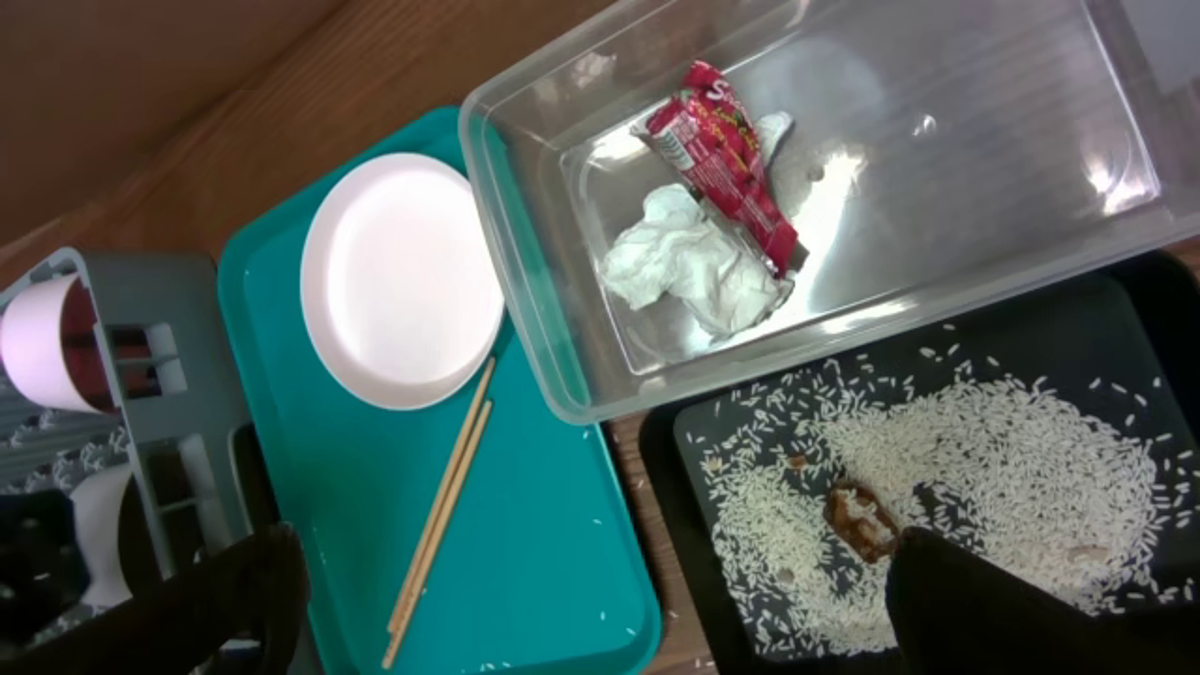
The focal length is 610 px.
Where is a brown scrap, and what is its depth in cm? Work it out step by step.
Pixel: (861, 522)
Opposite edges: (842, 539), (879, 501)
Span in the image = √((879 − 842)² + (539 − 501)²) = 53 px
Physical span ≈ 2.9 cm
Depth = focal length × physical span ÷ span in the image = 610 × 2.9 ÷ 53 = 33.4 cm
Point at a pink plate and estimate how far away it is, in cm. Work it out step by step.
Pixel: (404, 282)
Opposite edges: (362, 166), (431, 403)
Span in the image = √((431 − 362)² + (403 − 166)²) = 247 px
Physical span ≈ 18.7 cm
Depth = focal length × physical span ÷ span in the image = 610 × 18.7 ÷ 247 = 46.2 cm
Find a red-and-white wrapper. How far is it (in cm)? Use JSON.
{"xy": [722, 158], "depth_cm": 34.6}
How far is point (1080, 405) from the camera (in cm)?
30.5
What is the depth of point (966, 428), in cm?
32.5
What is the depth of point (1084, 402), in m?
0.304
